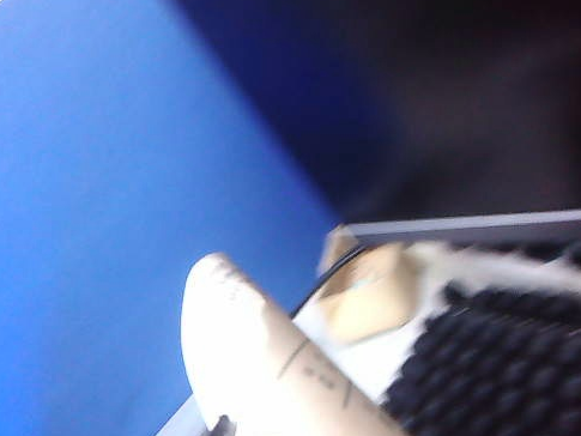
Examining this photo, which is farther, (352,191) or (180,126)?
(180,126)

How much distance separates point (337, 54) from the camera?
0.25m

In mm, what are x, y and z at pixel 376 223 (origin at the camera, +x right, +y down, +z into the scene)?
(53, 3, 334)

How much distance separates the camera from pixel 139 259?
51.6 centimetres

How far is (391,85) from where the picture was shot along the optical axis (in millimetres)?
245

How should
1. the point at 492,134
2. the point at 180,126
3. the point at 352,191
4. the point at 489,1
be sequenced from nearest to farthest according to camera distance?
the point at 489,1, the point at 492,134, the point at 352,191, the point at 180,126

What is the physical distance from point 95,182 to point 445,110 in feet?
1.16

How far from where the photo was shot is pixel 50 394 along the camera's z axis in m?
0.48

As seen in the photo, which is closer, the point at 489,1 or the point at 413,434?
the point at 489,1

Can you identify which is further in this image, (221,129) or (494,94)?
(221,129)

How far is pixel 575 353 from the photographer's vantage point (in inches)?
12.34

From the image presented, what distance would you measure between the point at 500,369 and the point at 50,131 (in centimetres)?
39.4

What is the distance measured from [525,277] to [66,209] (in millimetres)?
379

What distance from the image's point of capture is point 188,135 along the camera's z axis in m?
0.54

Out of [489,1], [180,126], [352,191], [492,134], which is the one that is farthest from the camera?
[180,126]

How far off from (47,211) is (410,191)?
1.069ft

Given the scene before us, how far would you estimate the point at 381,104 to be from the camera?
0.843 ft

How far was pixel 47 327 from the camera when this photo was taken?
0.48m

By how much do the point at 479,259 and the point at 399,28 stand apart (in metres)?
0.29

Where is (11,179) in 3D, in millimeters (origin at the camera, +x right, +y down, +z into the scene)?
(-231, -32, 452)

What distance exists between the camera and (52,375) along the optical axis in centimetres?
48.2

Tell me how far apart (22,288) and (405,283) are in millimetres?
334

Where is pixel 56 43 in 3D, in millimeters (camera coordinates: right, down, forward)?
(-197, -147, 459)
